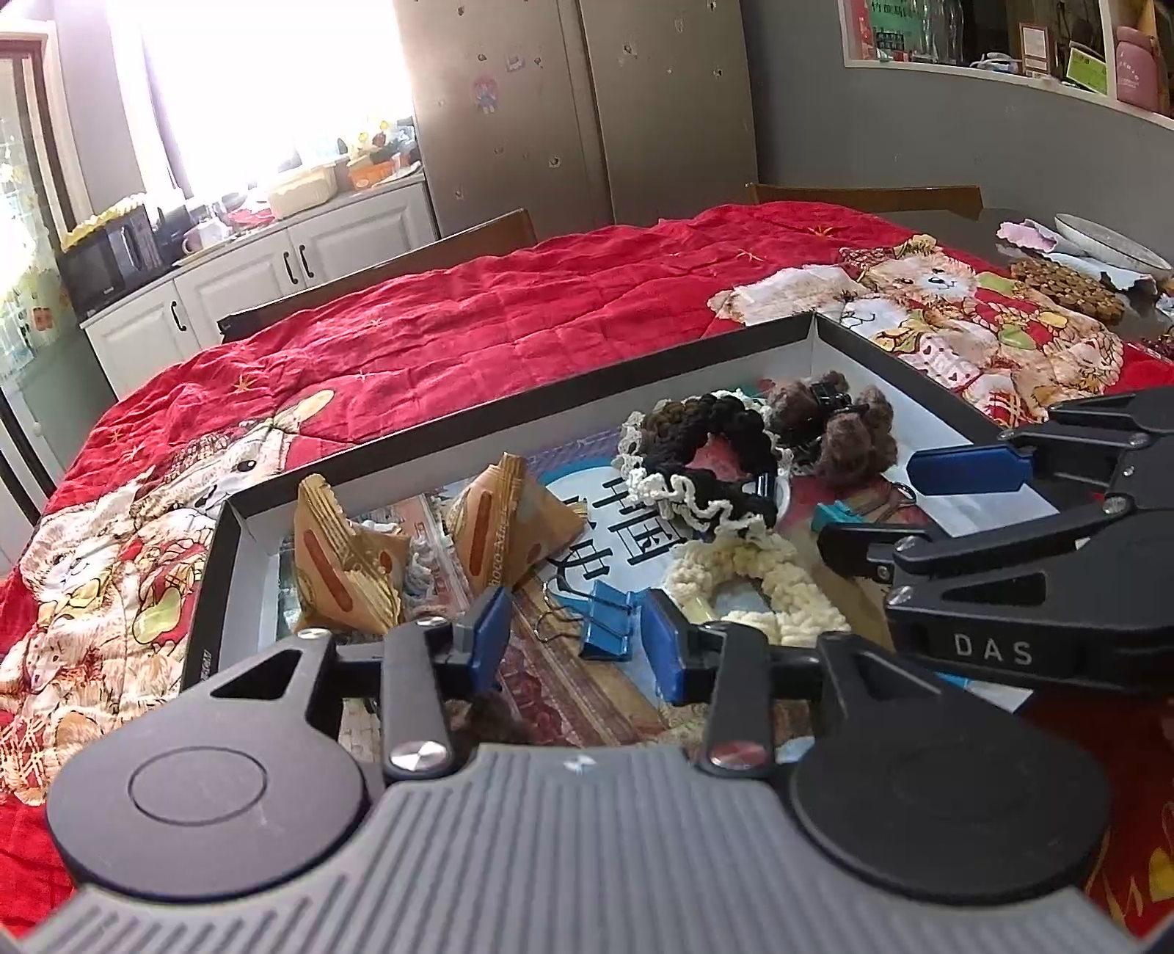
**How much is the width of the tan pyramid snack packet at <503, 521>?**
4.0 cm

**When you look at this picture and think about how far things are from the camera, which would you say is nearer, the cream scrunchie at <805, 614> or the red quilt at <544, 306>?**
the cream scrunchie

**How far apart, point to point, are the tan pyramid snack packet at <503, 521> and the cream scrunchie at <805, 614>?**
10.0 cm

